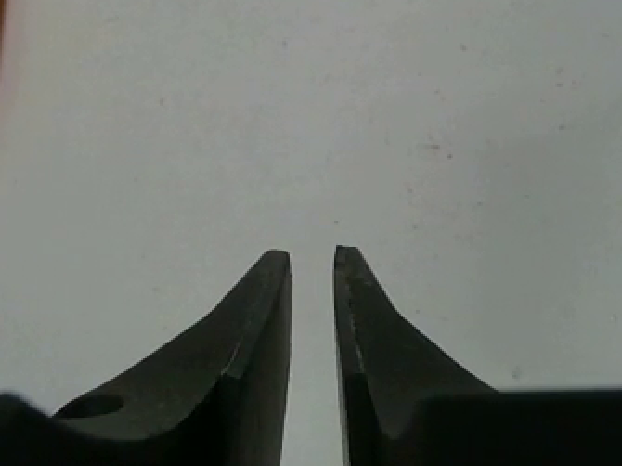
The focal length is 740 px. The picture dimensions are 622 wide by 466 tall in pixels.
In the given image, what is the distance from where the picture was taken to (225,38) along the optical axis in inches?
14.81

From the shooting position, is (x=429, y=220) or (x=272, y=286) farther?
(x=429, y=220)

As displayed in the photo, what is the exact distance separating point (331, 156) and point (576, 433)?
0.29 m

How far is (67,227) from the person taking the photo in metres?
0.41

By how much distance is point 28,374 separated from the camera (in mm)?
402

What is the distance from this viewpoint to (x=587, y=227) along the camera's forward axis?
253mm

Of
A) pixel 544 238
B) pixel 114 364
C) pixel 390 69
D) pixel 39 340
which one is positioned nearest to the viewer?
pixel 544 238

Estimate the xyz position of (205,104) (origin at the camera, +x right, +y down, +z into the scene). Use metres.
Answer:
(-0.054, -0.066, 0.374)

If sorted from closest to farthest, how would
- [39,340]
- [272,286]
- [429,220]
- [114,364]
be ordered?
1. [272,286]
2. [429,220]
3. [114,364]
4. [39,340]

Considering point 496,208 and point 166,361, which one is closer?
point 166,361

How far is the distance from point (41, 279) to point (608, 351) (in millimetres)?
301

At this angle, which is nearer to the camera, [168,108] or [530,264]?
[530,264]

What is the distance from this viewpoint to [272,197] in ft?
1.10

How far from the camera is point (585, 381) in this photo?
0.796ft

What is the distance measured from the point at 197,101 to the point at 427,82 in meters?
0.13

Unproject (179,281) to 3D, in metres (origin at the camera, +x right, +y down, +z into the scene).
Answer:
(-0.063, 0.022, 0.355)

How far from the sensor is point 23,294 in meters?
0.42

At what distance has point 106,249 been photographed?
1.280ft

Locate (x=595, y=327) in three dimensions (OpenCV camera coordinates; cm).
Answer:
(9.5, 3.1, 24.5)

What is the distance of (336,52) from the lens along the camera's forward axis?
333 mm

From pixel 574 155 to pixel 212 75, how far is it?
19.3 cm

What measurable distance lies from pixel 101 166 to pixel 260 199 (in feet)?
0.39

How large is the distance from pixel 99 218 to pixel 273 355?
300 mm
